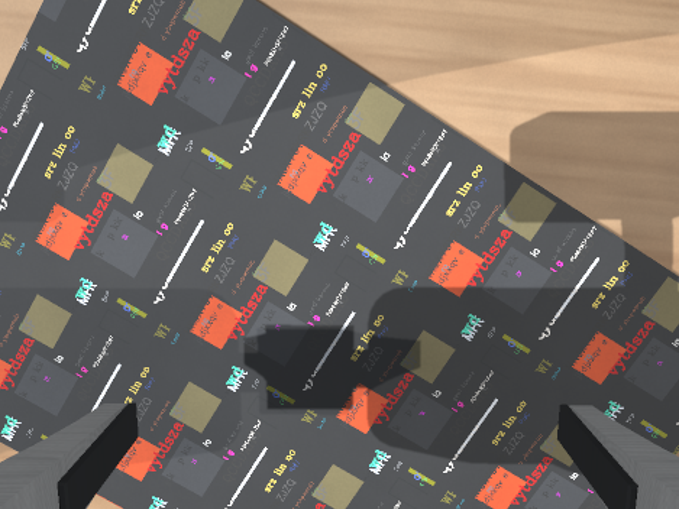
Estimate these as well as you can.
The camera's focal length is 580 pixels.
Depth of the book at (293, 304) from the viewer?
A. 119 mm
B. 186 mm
B.
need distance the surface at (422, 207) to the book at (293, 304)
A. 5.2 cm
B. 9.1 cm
A.
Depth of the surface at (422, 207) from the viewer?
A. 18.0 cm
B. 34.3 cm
A.
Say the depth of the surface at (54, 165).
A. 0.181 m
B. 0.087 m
A.
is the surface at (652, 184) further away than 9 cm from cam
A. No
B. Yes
B.
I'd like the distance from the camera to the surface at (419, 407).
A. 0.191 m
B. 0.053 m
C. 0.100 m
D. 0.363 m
A.
